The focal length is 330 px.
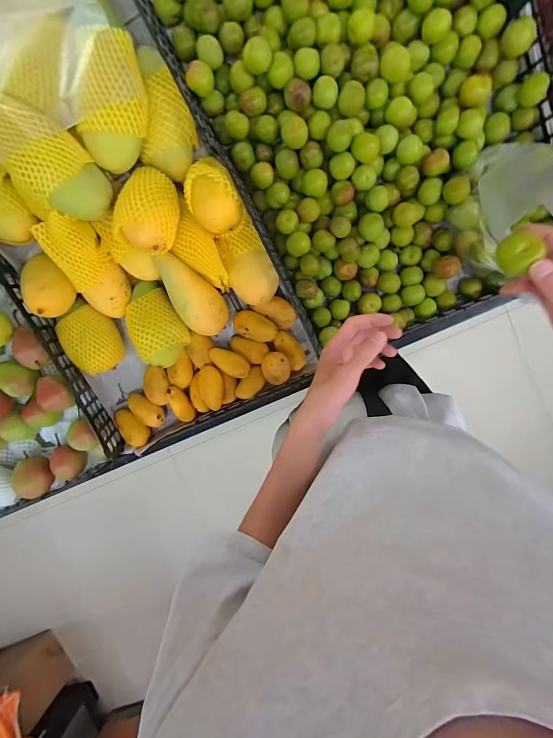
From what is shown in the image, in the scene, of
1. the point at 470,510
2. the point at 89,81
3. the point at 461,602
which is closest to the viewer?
the point at 461,602

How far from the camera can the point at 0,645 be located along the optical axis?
5.418 ft

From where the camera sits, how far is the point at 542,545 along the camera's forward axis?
0.250 metres

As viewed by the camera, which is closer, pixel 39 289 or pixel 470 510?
pixel 470 510

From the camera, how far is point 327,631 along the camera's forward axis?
0.220 m

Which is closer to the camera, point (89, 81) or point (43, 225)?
point (89, 81)

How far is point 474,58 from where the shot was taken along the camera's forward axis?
0.491 meters

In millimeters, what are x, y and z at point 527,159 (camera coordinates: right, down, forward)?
(355, -296, 464)

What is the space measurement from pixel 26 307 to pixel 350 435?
54.3 centimetres

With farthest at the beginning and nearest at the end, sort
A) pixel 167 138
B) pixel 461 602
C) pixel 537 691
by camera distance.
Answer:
pixel 167 138
pixel 461 602
pixel 537 691

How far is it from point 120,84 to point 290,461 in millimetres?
531

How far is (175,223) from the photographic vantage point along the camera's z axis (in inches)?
19.34

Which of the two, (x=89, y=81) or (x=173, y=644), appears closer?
(x=173, y=644)

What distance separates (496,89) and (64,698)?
2645 mm

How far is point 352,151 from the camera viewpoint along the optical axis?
19.52 inches

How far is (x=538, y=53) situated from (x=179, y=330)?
67.3cm

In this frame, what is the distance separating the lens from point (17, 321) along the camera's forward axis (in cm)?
55.7

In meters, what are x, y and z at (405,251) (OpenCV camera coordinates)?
(0.223, -0.204, 0.567)

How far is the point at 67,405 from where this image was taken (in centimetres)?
57.1

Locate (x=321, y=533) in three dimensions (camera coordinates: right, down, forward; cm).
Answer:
(4.6, 16.6, 33.2)

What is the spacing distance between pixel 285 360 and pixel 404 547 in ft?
1.167

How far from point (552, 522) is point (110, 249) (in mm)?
657

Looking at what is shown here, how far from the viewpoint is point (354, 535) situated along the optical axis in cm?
30.8
